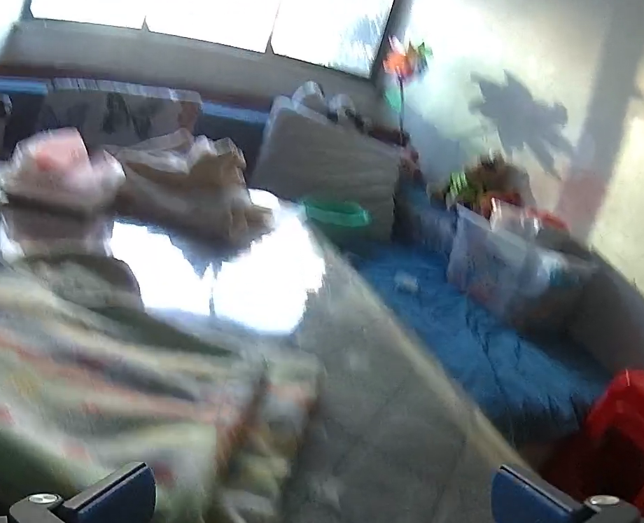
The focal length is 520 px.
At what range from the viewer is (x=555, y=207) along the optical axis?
1.702m

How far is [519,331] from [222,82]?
2011 mm

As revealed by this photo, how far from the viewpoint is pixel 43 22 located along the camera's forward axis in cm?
225.6

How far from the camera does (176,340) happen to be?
0.274 meters

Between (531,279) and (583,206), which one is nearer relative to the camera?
(531,279)

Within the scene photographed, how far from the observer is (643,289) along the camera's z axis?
1324 mm

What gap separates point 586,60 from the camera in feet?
5.281

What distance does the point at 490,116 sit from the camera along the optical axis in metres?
2.091

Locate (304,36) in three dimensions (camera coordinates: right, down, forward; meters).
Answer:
(-0.104, -1.355, 2.909)

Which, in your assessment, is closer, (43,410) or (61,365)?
(43,410)

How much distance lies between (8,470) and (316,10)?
315.9 cm

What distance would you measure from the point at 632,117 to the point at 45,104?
205.5 cm

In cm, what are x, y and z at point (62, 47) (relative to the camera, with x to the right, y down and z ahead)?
(-131.9, -115.3, 230.2)

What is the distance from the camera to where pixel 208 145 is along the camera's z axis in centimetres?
62.6

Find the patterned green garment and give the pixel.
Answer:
(42, 374)

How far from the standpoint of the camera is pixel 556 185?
1.706m

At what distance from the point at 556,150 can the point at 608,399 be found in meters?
1.016

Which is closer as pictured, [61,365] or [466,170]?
[61,365]
